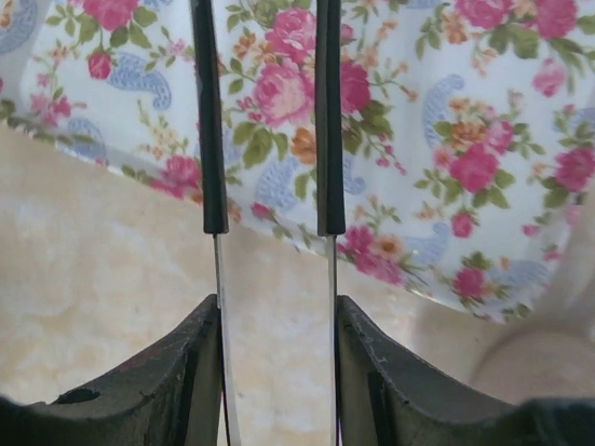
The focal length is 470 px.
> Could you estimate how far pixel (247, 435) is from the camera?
Estimated at 0.247 m.
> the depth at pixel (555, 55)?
Close to 0.250 m.
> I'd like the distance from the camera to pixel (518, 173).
Its depth is about 0.250 m.
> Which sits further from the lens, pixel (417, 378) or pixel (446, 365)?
Pixel (446, 365) is farther.
